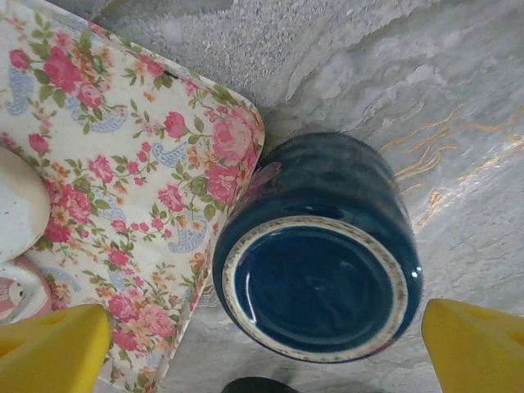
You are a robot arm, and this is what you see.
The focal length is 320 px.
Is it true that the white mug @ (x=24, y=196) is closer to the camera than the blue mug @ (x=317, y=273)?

no

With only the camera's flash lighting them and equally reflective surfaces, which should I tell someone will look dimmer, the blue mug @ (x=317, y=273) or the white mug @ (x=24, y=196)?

the white mug

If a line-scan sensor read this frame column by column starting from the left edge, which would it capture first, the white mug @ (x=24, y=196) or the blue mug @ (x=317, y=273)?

the white mug

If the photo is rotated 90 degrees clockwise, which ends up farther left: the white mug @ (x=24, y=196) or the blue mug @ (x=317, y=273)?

the blue mug

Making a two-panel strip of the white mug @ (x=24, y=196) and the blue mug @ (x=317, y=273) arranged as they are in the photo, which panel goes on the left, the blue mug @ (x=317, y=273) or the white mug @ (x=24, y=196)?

the white mug

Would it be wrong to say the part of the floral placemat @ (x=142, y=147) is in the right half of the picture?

yes

